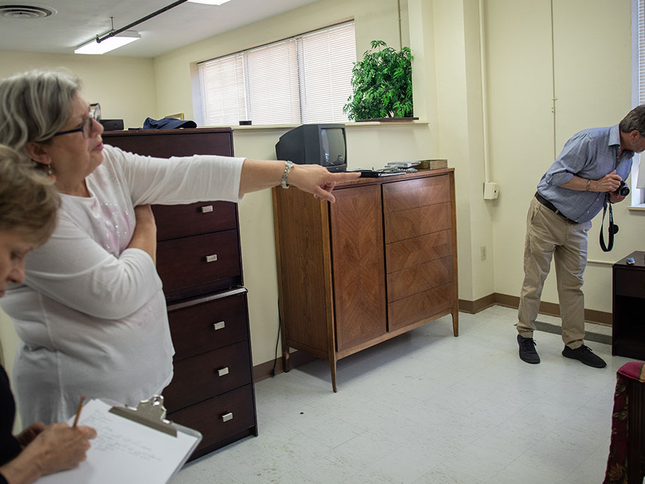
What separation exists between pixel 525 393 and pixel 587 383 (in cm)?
37

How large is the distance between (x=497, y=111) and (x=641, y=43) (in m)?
1.06

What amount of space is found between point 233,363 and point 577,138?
7.50 ft

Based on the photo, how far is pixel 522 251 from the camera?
436 centimetres

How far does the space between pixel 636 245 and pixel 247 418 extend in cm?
278

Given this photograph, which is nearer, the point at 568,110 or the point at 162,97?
the point at 568,110

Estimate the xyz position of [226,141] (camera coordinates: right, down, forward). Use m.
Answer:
(-0.43, -0.45, 2.57)

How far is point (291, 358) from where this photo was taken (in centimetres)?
361

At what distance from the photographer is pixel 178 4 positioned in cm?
600

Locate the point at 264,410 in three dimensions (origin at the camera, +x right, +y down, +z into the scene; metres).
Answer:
(-0.31, 0.90, 3.04)

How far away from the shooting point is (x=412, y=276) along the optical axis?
143 inches

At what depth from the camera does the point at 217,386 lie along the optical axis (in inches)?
103

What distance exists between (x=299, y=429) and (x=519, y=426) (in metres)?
1.06

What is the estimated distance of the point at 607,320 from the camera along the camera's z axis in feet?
12.9

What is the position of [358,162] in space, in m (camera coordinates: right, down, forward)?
(0.25, -0.56, 3.97)

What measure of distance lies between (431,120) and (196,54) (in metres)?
4.97

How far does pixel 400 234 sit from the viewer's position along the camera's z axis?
353cm

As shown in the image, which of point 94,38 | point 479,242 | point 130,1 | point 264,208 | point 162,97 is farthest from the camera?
point 162,97

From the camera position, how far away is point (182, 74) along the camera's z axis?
339 inches

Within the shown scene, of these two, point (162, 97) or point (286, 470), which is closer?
point (286, 470)

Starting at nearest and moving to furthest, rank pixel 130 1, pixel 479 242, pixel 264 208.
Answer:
1. pixel 264 208
2. pixel 479 242
3. pixel 130 1

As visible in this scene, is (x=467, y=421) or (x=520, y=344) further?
(x=520, y=344)

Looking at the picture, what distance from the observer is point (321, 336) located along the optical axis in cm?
326
